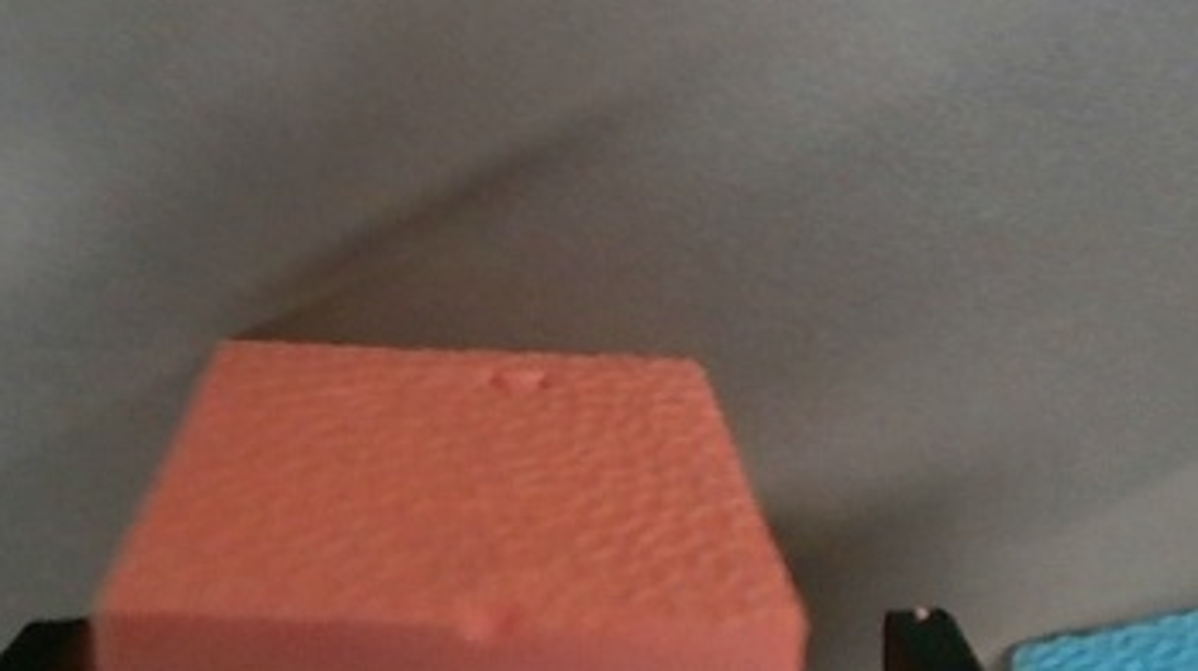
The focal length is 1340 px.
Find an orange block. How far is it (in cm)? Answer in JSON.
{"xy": [449, 631], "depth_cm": 10.7}
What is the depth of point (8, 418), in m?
0.161
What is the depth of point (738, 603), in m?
0.112
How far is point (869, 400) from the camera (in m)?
0.168
